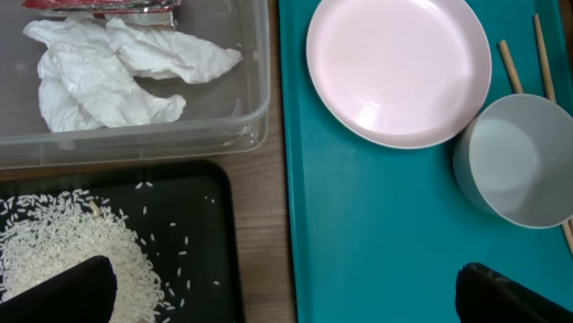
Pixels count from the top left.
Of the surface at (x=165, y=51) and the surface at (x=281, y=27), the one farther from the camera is the surface at (x=281, y=27).
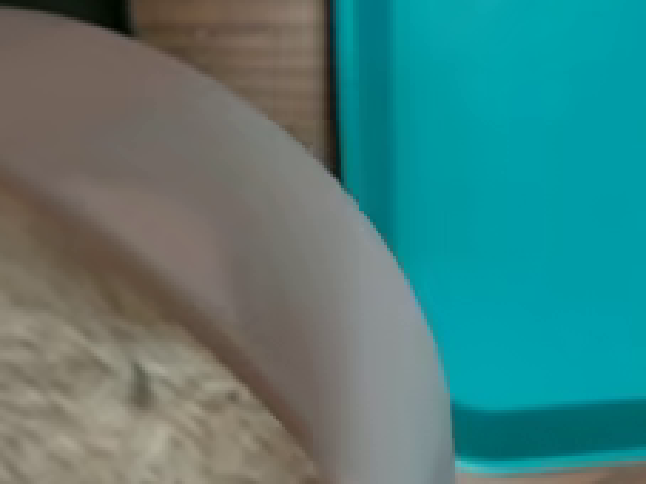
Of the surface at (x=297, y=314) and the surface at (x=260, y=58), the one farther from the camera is the surface at (x=260, y=58).
